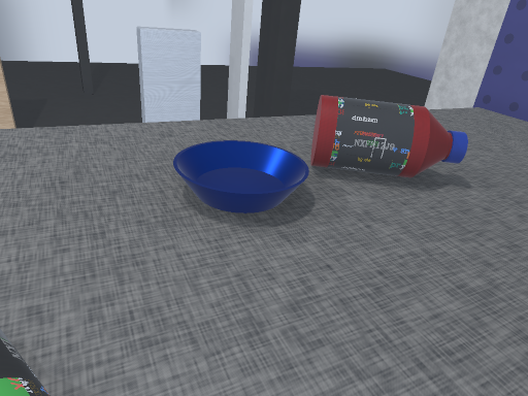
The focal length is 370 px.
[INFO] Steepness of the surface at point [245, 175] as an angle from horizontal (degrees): 0 deg
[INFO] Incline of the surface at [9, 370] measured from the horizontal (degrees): 46 deg
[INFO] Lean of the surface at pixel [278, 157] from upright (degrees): 34 deg
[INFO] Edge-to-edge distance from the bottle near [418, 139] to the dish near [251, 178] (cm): 2.3cm
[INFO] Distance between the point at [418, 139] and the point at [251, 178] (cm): 14.9cm
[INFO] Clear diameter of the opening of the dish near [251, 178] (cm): 10.1cm
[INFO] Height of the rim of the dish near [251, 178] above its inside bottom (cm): 2.0cm
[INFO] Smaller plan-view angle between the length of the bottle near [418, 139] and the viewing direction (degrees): 87 deg
